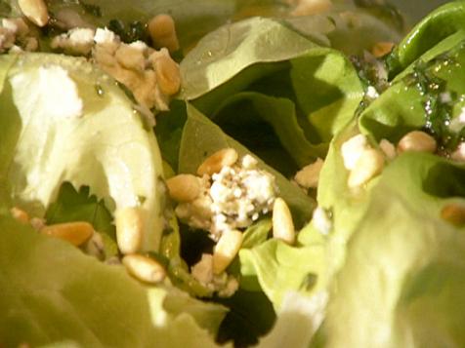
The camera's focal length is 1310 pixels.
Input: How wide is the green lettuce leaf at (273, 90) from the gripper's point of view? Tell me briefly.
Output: Maybe 0.048 meters.
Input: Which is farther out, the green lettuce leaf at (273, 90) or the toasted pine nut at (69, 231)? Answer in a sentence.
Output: The green lettuce leaf is the farther one.
